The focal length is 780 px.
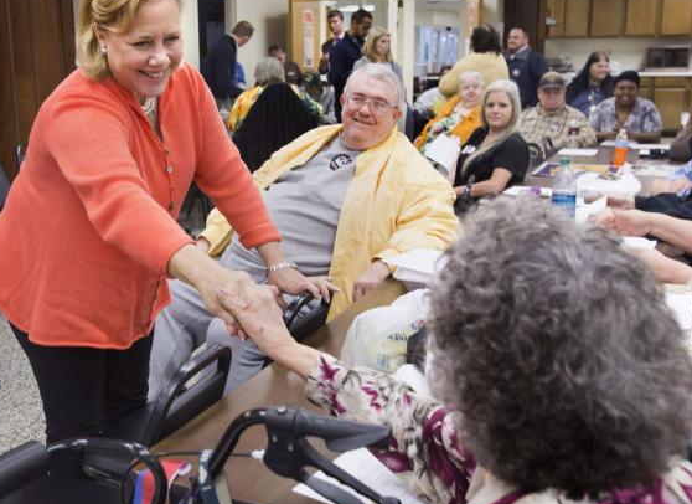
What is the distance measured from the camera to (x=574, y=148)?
5400mm

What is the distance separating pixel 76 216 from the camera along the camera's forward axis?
4.67 feet

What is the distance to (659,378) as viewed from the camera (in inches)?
27.9

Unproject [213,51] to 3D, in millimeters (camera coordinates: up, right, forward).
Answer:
(2053, -1353, 8062)

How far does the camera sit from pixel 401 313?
157cm

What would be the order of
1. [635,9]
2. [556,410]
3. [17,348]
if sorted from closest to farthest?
[556,410]
[17,348]
[635,9]

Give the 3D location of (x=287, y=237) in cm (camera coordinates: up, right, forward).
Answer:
(5, -19, 257)

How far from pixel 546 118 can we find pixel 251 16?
599 centimetres

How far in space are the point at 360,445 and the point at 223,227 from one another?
6.15 feet

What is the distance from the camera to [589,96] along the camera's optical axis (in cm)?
721

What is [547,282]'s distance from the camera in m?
0.72

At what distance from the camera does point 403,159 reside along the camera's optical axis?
2560mm

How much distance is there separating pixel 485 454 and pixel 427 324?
0.14m

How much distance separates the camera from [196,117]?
5.38 ft

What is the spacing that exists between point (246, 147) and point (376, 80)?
2650mm

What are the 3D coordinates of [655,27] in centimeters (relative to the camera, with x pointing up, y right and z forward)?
(346, 478, 1205)

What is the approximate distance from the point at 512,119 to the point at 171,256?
305cm

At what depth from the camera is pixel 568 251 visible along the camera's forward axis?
2.44 feet

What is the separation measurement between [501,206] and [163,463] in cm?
63

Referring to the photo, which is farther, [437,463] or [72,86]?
[72,86]

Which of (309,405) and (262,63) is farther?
(262,63)

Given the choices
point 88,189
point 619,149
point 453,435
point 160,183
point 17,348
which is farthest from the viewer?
point 619,149

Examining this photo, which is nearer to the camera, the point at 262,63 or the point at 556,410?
the point at 556,410
